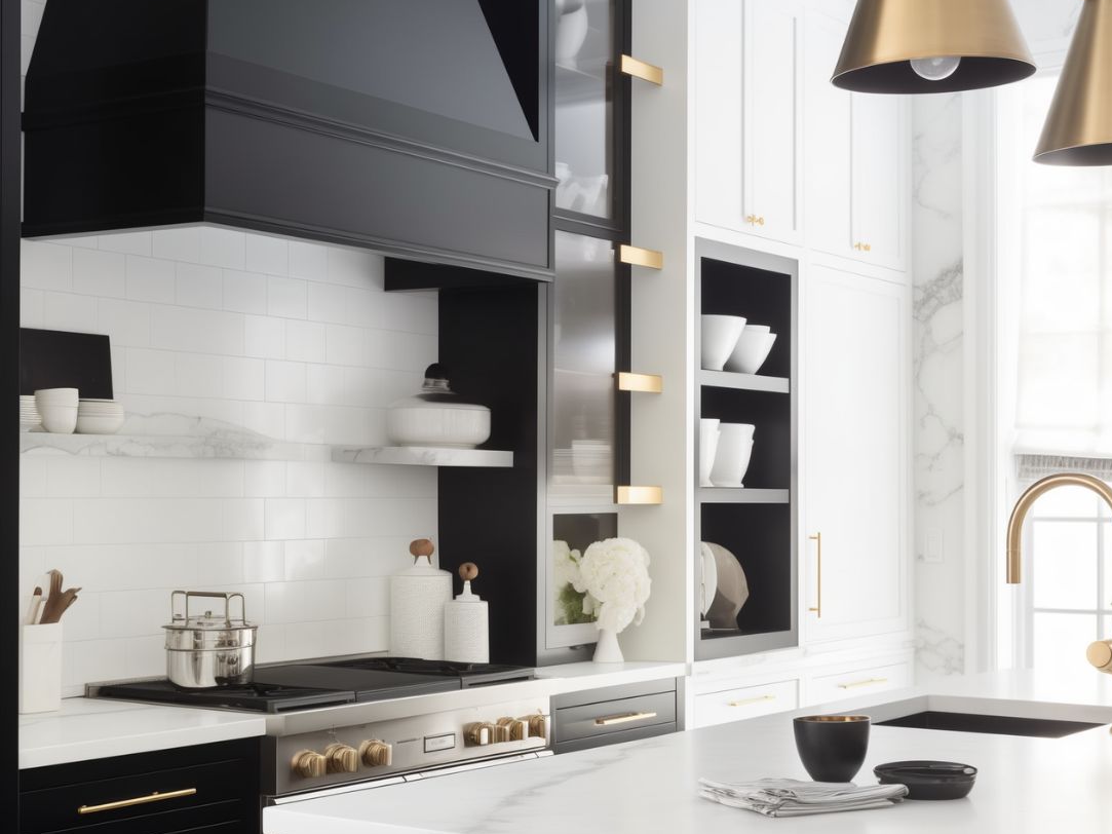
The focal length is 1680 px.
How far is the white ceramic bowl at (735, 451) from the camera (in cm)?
519.1
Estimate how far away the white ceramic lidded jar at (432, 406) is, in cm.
452.3
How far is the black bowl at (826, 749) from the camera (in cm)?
221.9
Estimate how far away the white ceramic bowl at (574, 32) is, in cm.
476.6
